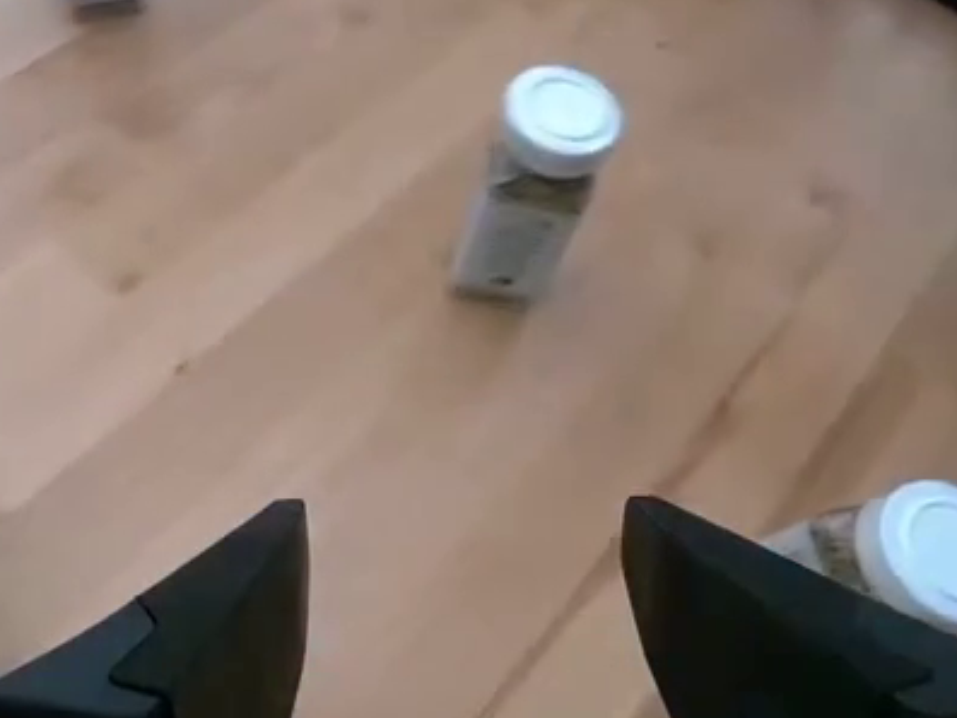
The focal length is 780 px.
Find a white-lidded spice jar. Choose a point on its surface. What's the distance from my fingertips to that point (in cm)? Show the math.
Where the fingertips would meet: pixel (457, 537), depth ≈ 11.0 cm
White-lidded spice jar: pixel (562, 119), depth ≈ 29.1 cm
Forward = object depth − fingertip depth = 29.1 − 11.0 = 18.1 cm
Right of the fingertips ≈ 5.6 cm
Down from the fingertips ≈ -12.4 cm
Total distance = √(forward² + right² + down²) = √(18.1² + 5.6² + (-12.4)²) = 22.6 cm
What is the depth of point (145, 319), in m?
0.352
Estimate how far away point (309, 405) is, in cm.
34.6
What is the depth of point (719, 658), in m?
0.079
